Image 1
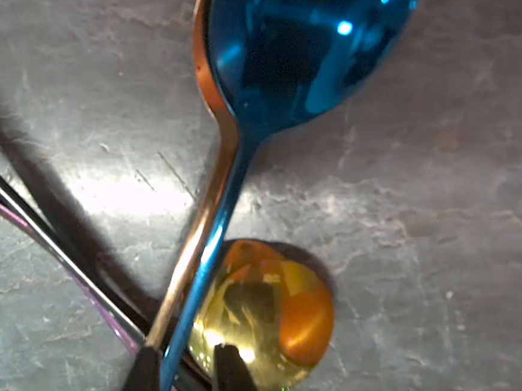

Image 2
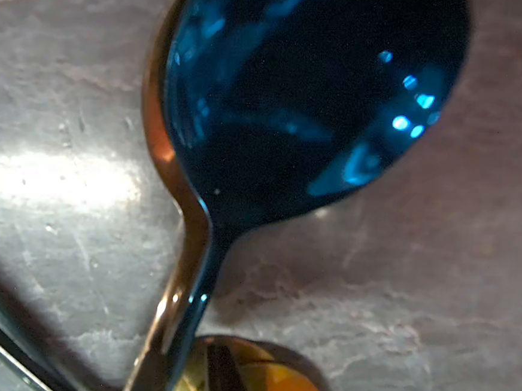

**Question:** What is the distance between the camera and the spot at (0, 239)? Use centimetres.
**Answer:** 8.9 cm or so.

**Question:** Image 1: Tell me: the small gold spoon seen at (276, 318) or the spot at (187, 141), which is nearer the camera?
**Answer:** The spot at (187, 141), I think.

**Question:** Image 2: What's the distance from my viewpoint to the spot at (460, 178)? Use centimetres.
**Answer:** The camera is 8.8 cm from the spot at (460, 178).

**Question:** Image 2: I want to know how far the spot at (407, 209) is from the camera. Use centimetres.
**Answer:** That's 9.1 cm.

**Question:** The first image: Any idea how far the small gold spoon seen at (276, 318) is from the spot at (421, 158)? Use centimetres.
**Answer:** roughly 6.2 cm

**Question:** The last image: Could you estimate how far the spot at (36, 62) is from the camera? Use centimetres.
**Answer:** It's 6.8 cm away.

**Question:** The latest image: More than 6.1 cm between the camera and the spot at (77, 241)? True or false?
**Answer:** true

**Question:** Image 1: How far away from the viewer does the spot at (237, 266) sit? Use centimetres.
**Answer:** Looks like 12.9 cm.

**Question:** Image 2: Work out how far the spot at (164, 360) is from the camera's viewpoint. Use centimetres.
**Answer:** It's 9.5 cm away.

